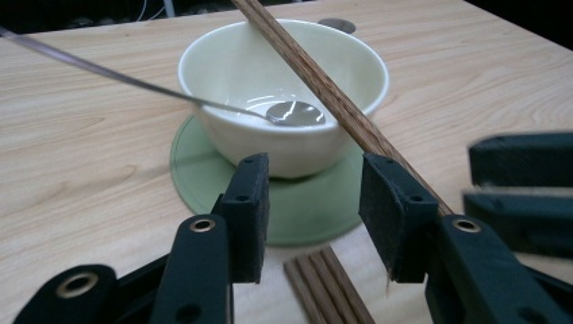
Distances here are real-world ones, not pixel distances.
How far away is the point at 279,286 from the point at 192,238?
11.4 cm

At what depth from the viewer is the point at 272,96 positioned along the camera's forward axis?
0.774 ft

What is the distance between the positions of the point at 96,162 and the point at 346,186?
0.176m

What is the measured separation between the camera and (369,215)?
0.094 meters

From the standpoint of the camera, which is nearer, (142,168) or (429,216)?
(429,216)

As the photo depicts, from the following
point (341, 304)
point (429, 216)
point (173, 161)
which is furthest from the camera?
point (173, 161)

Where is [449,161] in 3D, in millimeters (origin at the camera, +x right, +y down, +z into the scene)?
(133, -1, 240)

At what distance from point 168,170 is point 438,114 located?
0.250m

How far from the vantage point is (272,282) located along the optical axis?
164 millimetres

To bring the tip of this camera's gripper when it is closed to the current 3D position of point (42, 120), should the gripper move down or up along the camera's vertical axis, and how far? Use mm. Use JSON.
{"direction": "up", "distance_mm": 39}

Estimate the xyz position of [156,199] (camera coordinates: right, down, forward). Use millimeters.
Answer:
(-89, 25, 199)

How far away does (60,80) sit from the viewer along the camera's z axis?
0.265 metres

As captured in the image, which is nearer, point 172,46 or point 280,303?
point 280,303

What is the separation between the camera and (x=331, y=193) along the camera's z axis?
0.645 feet

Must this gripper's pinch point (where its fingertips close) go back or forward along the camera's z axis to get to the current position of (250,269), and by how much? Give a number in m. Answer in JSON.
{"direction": "back", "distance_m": 0.038}

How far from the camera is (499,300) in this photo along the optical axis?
0.148ft

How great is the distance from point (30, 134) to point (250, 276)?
0.729 feet

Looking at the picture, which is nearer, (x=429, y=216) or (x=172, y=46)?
(x=429, y=216)

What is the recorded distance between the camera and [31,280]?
14.0cm

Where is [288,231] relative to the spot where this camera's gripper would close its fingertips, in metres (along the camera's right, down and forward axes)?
(-0.009, 0.035, 0.065)

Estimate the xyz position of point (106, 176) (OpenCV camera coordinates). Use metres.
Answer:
(-0.124, 0.010, 0.200)

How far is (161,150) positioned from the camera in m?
0.237

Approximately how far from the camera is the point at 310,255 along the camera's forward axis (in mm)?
169

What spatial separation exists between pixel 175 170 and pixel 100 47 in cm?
22.8

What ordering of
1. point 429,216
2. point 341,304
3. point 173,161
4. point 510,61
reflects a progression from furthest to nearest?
point 510,61
point 173,161
point 341,304
point 429,216

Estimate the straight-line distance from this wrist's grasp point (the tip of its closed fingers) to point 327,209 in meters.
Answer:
0.081

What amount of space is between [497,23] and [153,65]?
50.7cm
